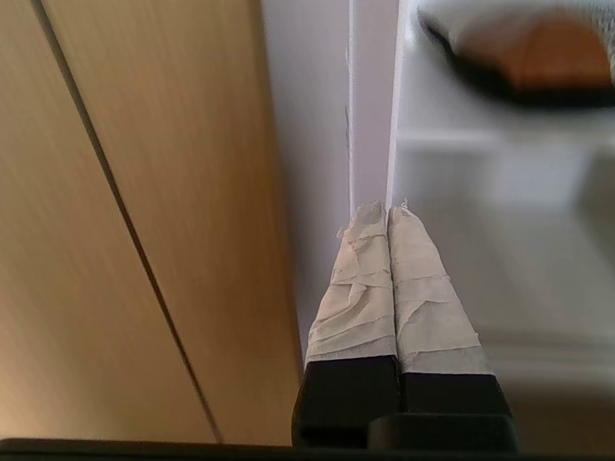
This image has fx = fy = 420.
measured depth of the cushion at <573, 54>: 568 millimetres
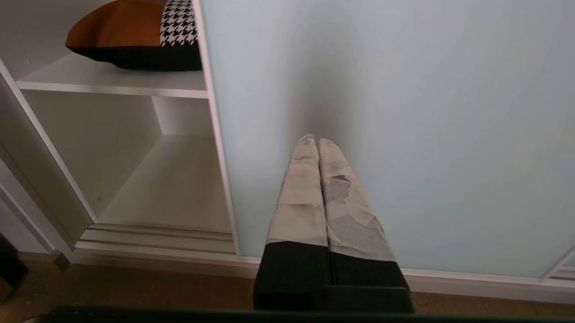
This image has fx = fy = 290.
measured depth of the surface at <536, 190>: 590 millimetres
